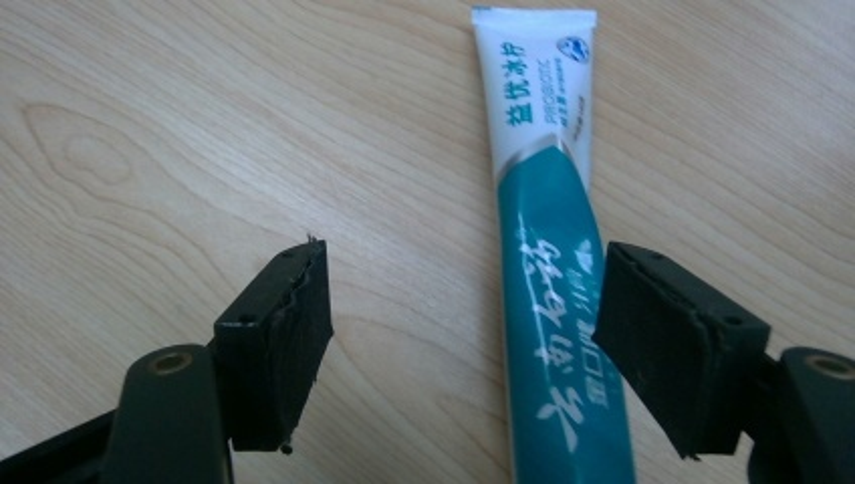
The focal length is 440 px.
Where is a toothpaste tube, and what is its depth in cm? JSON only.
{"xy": [535, 43], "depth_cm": 15.3}
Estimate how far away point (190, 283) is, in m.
0.133
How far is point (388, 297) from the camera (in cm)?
13.7
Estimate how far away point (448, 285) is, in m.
0.140
